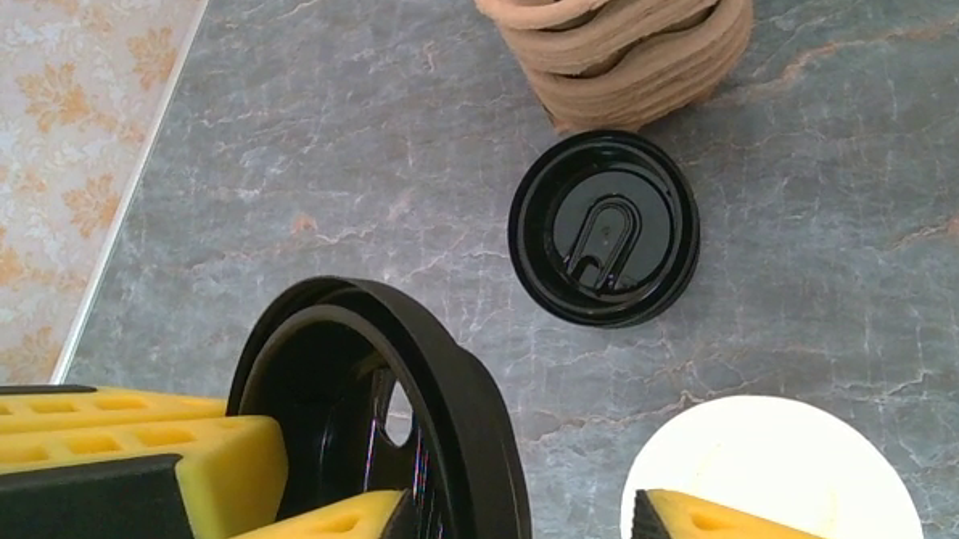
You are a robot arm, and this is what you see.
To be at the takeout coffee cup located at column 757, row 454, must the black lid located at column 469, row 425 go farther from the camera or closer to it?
farther

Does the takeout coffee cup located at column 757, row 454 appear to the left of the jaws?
no

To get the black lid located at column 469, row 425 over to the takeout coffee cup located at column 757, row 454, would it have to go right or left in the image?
right

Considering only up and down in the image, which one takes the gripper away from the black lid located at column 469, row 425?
down

